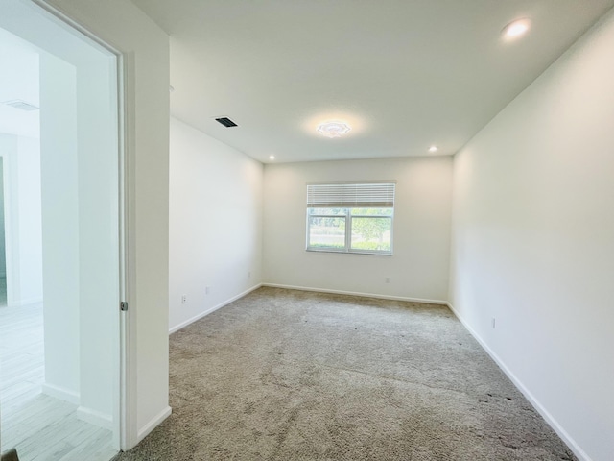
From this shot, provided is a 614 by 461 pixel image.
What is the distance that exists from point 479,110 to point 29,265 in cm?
682

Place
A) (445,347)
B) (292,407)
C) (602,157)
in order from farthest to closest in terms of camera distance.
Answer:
1. (445,347)
2. (292,407)
3. (602,157)

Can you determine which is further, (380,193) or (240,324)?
(380,193)

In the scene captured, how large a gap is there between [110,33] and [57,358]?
7.61ft

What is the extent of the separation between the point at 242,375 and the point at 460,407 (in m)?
1.83

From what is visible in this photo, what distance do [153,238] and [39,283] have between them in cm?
443

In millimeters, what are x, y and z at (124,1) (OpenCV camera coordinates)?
(-1015, -1270, 1426)

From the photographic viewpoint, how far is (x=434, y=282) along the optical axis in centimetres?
469

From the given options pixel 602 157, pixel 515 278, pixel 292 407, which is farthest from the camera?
pixel 515 278

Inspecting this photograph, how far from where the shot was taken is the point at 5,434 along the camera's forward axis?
1.67 meters

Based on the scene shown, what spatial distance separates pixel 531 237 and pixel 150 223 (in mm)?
2979

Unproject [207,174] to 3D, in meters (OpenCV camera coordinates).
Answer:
(-1.46, -0.83, 3.78)

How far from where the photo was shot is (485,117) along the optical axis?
2.93m

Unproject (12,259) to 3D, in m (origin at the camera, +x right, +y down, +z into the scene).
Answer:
(-4.66, 0.46, 4.07)

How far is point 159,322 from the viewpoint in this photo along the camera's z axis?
5.76 feet

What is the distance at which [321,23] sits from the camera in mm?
1576

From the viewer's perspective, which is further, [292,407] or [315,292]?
[315,292]

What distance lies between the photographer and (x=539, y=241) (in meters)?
2.08

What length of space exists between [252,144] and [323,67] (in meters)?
2.37

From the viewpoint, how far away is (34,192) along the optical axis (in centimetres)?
423

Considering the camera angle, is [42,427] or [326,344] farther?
[326,344]

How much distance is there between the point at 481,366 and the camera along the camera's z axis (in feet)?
8.59

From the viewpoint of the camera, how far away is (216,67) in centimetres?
208
